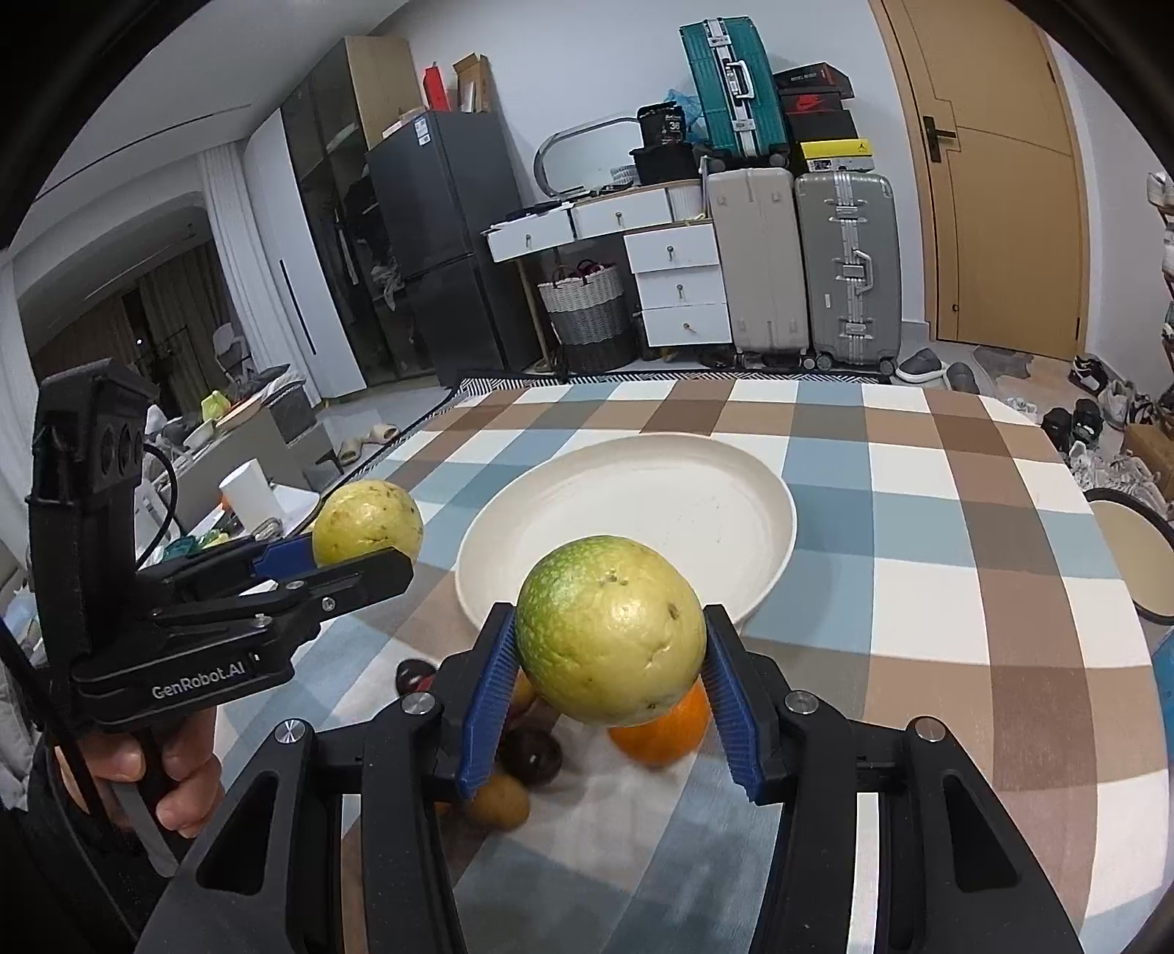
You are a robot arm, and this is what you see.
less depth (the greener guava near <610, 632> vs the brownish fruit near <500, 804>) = greener guava
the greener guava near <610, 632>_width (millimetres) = 46
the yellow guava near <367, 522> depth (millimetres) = 159
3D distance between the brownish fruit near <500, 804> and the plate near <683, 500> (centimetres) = 21
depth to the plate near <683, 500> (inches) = 11
